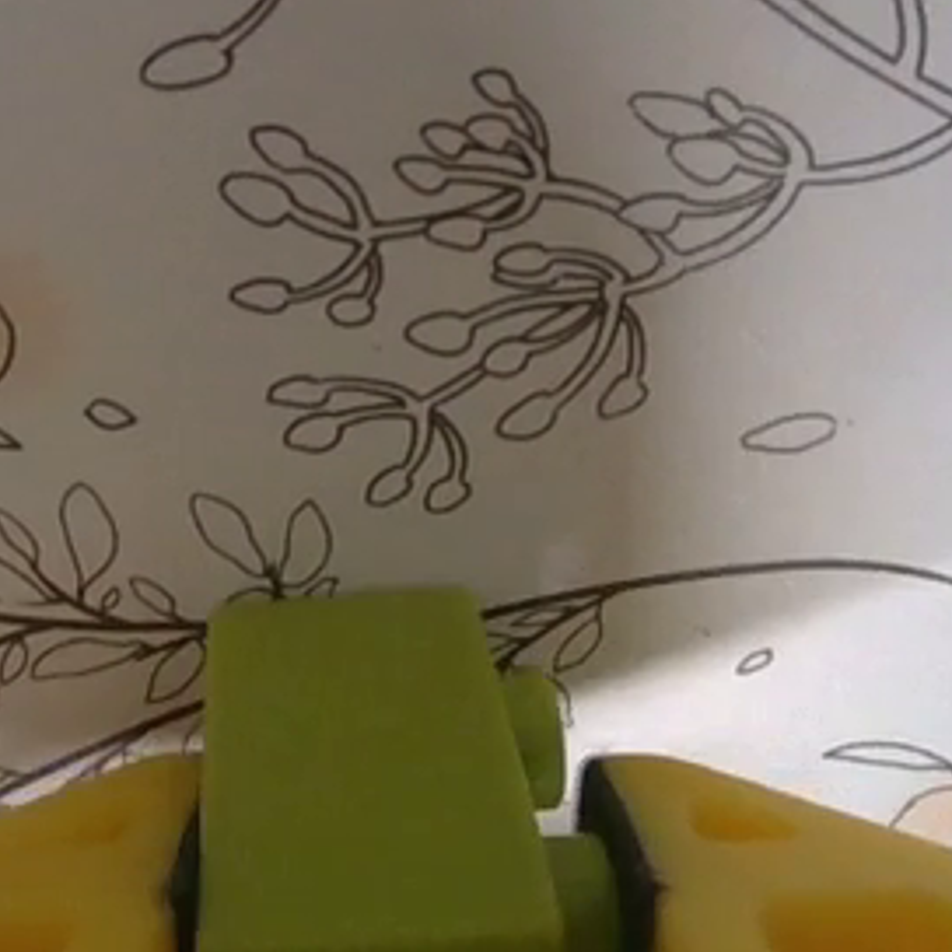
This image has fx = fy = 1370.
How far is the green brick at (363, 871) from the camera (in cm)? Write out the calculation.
Physical size ≈ 1.9 cm
Opposite edges: (201, 871), (551, 871)
Size in the image = 551 - 201 = 350 px
Distance = focal length * physical size / size in the image = 1370 * 1.9 / 350 = 7.4 cm
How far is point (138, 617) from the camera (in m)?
0.10
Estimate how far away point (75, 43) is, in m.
0.08
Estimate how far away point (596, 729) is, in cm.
10.6
